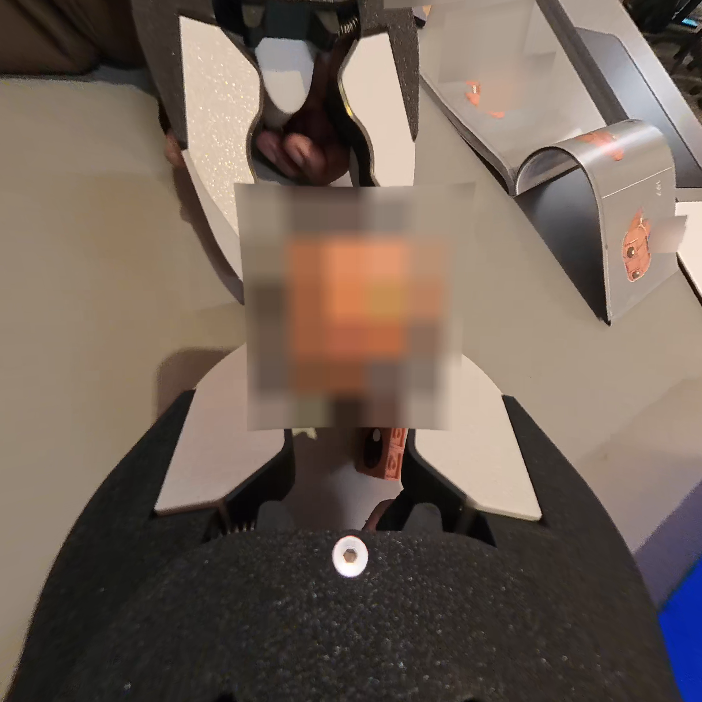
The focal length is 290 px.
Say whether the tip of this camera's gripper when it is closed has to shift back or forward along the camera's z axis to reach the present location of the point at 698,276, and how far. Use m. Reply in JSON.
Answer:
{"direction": "forward", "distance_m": 0.139}

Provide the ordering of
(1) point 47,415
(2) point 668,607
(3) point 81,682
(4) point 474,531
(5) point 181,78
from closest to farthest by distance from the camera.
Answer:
(3) point 81,682 → (4) point 474,531 → (5) point 181,78 → (1) point 47,415 → (2) point 668,607

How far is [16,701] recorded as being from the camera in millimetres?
38

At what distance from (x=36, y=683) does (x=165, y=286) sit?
6.29 inches

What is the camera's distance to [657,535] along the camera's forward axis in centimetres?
19.4

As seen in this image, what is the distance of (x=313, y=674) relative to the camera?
0.126 feet

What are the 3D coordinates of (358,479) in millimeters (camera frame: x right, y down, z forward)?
(4, 69, 159)

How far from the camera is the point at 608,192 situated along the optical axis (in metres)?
0.214

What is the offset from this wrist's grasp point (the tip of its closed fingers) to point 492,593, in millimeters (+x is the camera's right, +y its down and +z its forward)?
(23, 46, -98)

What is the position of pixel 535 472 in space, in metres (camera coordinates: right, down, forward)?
(0.043, 0.028, 0.069)

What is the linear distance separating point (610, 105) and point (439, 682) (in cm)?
54.1

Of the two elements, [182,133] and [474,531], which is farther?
[182,133]

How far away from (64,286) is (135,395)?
2.72 inches

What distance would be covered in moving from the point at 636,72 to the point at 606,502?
1.798 feet

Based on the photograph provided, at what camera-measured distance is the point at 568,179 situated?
0.285 m

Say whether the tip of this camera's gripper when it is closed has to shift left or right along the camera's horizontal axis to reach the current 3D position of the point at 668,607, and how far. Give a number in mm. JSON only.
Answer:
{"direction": "right", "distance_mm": 192}

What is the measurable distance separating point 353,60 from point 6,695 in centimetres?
27.7

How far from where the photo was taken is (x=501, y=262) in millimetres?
232

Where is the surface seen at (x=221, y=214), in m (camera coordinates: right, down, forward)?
(-0.053, -0.056, 0.120)

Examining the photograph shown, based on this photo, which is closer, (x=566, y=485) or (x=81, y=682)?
(x=81, y=682)

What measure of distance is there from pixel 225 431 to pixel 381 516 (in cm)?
11.5

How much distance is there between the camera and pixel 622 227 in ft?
0.740

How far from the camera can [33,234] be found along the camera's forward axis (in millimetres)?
154

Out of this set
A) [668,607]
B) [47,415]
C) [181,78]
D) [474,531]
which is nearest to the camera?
[474,531]

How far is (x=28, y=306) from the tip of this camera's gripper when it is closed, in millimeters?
159

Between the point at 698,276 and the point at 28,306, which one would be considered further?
the point at 698,276

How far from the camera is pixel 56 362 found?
0.141 meters
